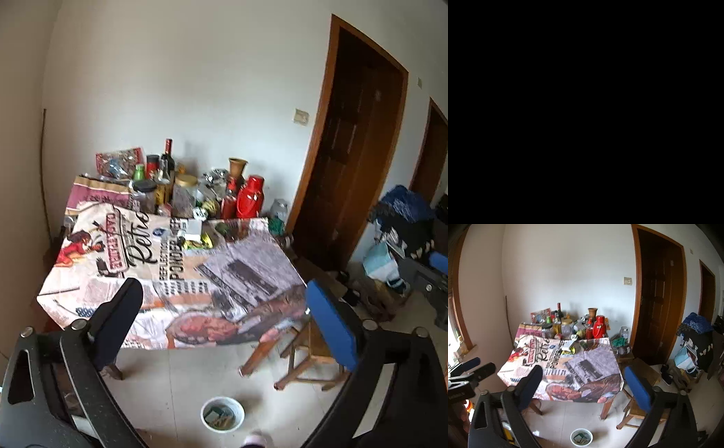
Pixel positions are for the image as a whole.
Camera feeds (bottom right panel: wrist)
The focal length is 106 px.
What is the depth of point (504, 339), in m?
1.05
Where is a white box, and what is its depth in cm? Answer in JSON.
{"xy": [568, 345], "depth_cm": 73.8}
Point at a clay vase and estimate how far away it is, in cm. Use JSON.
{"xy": [592, 312], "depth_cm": 84.6}
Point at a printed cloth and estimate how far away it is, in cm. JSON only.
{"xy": [558, 366], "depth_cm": 59.0}
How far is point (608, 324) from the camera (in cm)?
113.3
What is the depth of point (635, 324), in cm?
110.7
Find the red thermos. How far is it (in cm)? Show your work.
Pixel: (599, 327)
Endpoints: (599, 315), (599, 338)
Size in pixels = 338 - 315 = 23 px
Actual size ≈ 17.2 cm
Depth = focal length · actual size / size in pixels = 106 · 17.2 / 23 = 79.3 cm
